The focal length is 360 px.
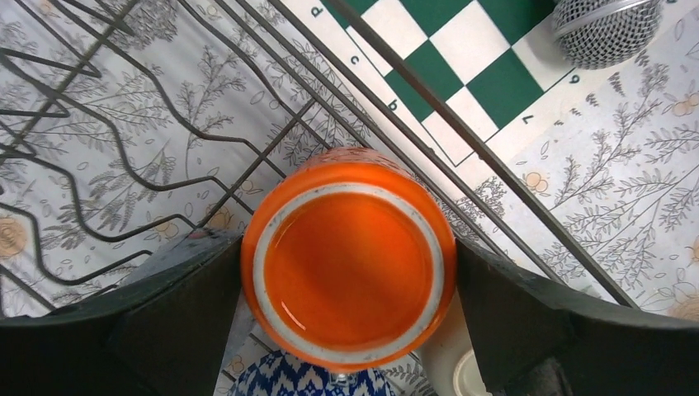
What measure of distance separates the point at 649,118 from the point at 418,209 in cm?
21.1

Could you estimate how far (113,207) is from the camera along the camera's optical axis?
0.234m

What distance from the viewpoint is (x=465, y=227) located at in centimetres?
24.0

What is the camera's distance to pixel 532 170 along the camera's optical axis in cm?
23.5

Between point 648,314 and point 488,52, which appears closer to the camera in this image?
point 648,314

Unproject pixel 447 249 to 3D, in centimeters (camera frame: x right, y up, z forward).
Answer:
(3.6, -1.9, 12.9)

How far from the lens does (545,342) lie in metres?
0.077

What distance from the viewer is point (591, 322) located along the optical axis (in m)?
0.063

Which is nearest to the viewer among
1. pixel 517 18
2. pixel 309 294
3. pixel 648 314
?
pixel 648 314

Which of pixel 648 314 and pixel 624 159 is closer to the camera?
pixel 648 314

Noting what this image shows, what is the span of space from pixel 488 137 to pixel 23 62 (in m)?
0.297

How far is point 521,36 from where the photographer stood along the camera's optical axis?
22.2cm

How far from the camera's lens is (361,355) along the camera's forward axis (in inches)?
5.16

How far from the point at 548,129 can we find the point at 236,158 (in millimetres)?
205

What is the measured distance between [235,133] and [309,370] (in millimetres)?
151

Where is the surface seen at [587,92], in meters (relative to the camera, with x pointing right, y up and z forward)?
(0.154, 0.068, 0.227)

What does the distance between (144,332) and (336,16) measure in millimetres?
203

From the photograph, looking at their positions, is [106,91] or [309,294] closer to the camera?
[309,294]

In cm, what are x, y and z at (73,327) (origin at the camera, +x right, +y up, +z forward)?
(-4.7, -2.2, 5.9)

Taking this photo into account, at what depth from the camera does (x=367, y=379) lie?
0.677 feet

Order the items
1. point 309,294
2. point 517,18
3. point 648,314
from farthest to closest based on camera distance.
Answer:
point 517,18, point 309,294, point 648,314

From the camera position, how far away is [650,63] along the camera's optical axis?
0.226 metres

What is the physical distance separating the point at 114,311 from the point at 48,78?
0.746 ft
